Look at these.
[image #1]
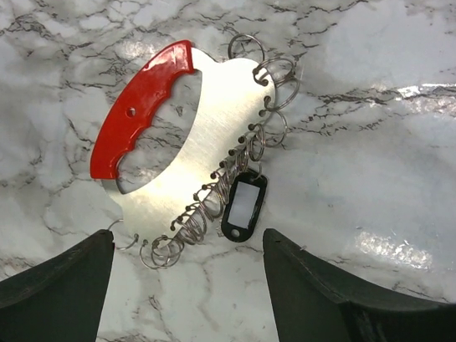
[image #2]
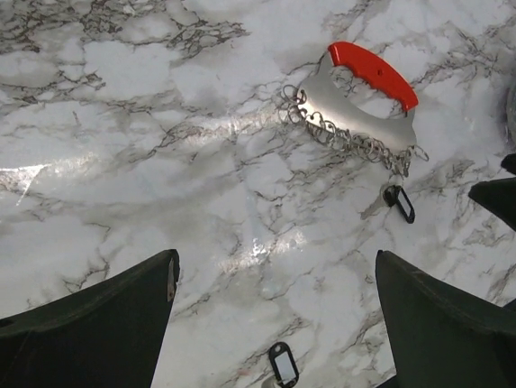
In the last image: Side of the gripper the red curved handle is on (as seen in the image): right
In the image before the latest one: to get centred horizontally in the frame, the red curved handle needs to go right.
